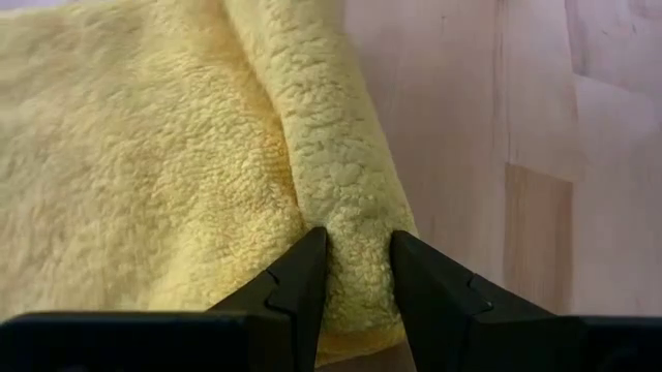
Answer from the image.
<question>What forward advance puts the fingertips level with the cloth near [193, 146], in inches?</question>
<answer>About 0.7 in.</answer>
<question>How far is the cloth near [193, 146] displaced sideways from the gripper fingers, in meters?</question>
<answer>About 0.059 m left.</answer>
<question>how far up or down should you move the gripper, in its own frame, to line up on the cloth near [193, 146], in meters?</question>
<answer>Move the gripper 0.030 m up.</answer>
